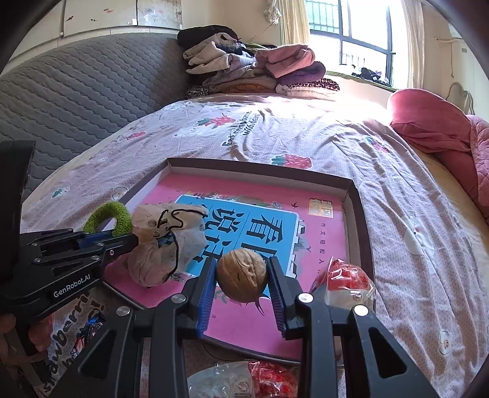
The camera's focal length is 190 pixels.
Query: Moving straight at a fixed speed, which of the walnut located at (241, 275) or the book located at (244, 233) would take the camera fewer seconds to touch?
[A] the book
[B] the walnut
Result: B
Query: If a sensor reports each object's distance from the lens in meters, which reading would be higher, the book located at (244, 233) or the walnut located at (241, 275)?
[A] the walnut
[B] the book
Result: B
